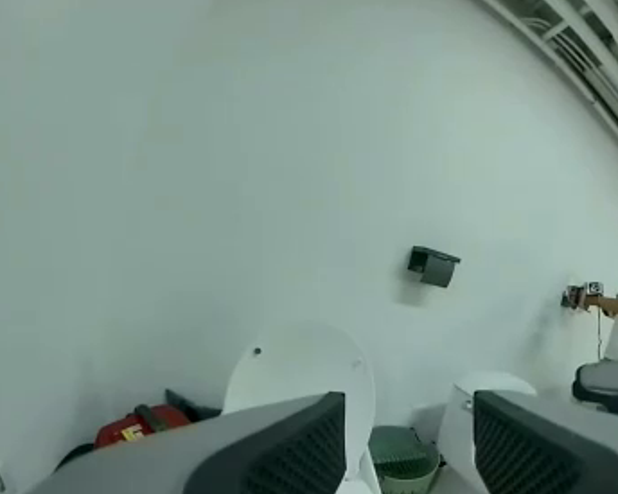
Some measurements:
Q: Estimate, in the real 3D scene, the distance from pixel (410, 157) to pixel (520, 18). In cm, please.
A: 124.4 cm
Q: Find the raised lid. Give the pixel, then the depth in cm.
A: (304, 365), 67.2 cm
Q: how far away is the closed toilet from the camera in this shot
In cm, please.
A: Not in the image
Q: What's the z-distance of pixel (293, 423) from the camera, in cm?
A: 7.4 cm
